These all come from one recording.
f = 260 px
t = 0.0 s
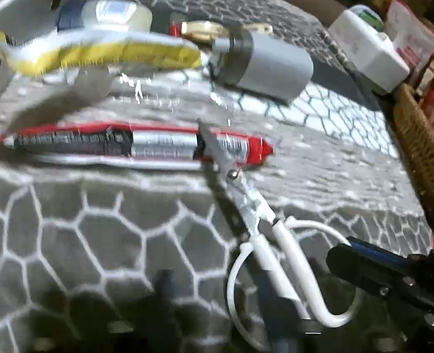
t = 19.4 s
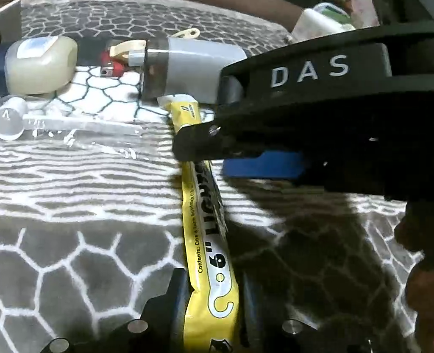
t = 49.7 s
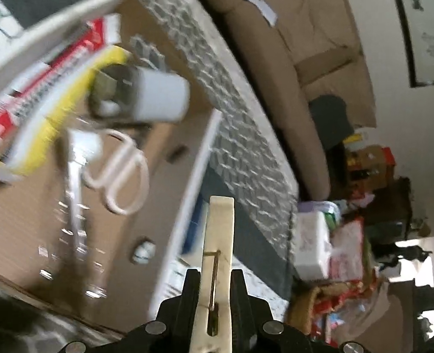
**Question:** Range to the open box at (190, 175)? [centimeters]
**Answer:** Around 22.9 cm

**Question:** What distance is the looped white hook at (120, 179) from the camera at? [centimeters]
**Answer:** Around 22.1 cm

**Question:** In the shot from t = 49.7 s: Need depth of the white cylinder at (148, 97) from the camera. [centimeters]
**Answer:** Around 20.8 cm

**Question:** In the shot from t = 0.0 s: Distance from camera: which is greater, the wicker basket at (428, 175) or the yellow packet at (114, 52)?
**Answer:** The wicker basket

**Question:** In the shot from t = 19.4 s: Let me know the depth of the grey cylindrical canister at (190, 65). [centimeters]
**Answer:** Around 18.7 cm

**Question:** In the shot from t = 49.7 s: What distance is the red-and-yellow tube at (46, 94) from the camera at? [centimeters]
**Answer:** Around 15.9 cm

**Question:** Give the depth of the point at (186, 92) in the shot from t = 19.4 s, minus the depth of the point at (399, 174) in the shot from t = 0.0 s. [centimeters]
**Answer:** -9.3 cm

